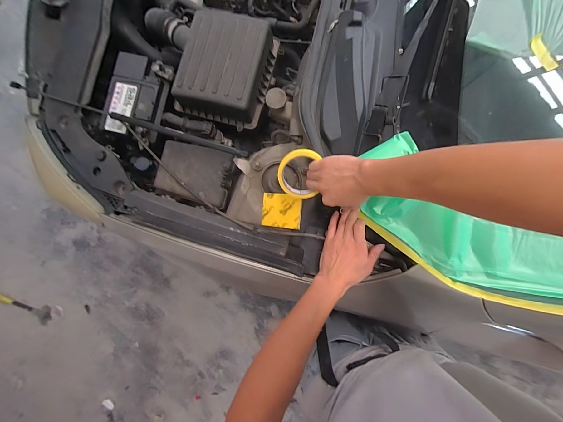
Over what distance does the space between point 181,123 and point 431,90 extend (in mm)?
593

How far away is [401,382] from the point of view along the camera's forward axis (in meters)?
0.310

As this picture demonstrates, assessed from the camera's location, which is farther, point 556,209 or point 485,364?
point 485,364

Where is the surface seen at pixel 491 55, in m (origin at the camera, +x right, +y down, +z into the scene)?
(0.386, -0.285, 0.447)

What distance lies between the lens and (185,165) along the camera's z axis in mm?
673

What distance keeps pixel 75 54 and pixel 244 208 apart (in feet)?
2.625

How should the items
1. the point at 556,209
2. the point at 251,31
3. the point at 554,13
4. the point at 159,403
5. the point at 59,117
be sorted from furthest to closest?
1. the point at 159,403
2. the point at 59,117
3. the point at 251,31
4. the point at 554,13
5. the point at 556,209

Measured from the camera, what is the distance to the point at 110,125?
0.721 metres

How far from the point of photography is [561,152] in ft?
0.592

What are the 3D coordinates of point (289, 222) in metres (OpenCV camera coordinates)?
(0.017, 0.025, 0.540)

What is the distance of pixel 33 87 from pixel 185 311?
45.04 inches

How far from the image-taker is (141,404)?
4.225 feet

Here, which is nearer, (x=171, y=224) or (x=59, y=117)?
(x=171, y=224)

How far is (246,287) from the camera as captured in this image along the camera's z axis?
1.374m

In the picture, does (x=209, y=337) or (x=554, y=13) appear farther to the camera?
(x=209, y=337)

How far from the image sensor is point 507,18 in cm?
44.0

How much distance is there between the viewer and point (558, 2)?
41.1 cm

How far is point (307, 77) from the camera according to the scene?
1.759ft

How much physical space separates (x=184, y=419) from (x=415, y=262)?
5.231 feet

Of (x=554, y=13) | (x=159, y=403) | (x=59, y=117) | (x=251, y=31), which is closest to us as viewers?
(x=554, y=13)

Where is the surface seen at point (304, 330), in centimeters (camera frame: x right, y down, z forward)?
(3.8, 19.6, 40.1)

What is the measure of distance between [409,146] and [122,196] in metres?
0.699

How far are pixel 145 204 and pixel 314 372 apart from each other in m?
0.581
